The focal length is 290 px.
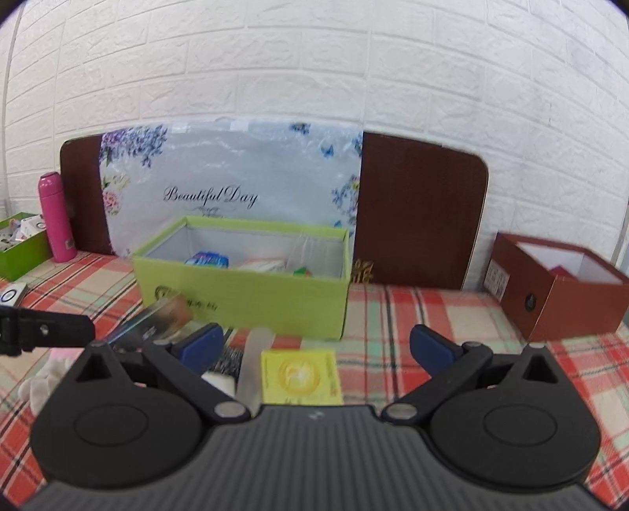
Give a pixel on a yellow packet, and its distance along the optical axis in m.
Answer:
(300, 375), 0.232 m

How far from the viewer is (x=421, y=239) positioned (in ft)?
1.491

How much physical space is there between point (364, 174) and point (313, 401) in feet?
1.065

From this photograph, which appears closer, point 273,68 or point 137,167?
point 273,68

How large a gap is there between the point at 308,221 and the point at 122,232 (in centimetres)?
37.6

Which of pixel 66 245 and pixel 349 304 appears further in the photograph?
pixel 66 245

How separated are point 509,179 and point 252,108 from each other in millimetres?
452

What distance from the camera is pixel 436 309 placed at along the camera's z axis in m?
0.412

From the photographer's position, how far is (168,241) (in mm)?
413

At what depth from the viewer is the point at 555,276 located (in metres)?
0.286

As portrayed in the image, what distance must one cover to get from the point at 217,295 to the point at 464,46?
1.740 ft

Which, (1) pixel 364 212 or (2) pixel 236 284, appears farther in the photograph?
(1) pixel 364 212

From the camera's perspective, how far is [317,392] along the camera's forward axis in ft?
0.740

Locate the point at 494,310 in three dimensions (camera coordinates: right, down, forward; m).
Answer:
(0.293, 0.090, 0.408)

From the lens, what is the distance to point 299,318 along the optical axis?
33.8 cm

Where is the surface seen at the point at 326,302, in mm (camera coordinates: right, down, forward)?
(12, 51, 322)

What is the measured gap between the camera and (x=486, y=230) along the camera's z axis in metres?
0.462

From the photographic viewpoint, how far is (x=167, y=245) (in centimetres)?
41.0
